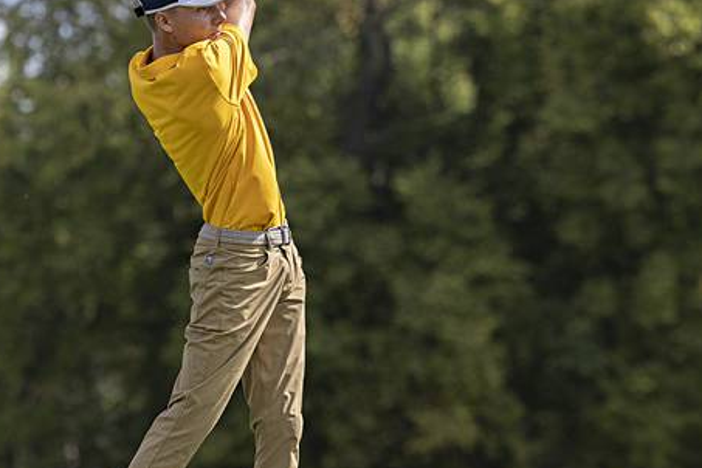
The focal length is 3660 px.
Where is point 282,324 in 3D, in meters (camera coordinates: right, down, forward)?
(-0.25, 0.34, 13.54)

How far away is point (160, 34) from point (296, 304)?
3.85 feet

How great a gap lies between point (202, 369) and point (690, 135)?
40.0 meters

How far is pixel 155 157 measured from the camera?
2264 inches

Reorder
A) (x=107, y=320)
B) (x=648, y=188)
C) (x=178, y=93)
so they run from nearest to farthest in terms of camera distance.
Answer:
1. (x=178, y=93)
2. (x=648, y=188)
3. (x=107, y=320)

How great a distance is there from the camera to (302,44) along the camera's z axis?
55.5 meters

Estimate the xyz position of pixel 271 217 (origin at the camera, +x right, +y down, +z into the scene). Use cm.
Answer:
(-29, -6, 1323)

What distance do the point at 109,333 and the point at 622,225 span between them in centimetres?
1152

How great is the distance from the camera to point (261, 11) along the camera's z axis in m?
56.4

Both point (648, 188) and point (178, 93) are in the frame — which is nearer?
point (178, 93)

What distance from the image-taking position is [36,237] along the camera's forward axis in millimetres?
60725

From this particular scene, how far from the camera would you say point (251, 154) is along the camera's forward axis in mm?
13073

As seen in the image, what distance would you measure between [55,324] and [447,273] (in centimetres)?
1284

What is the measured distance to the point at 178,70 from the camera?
12684 millimetres

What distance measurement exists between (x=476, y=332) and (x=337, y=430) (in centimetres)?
409

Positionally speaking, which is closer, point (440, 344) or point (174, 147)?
point (174, 147)

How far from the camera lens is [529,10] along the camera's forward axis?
55.3m

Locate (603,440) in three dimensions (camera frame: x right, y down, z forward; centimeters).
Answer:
(384, 315, 5584)

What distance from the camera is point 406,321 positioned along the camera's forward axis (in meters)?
53.4

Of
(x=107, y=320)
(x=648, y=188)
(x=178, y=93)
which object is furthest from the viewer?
(x=107, y=320)

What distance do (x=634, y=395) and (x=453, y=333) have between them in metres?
3.29

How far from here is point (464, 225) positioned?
5441cm
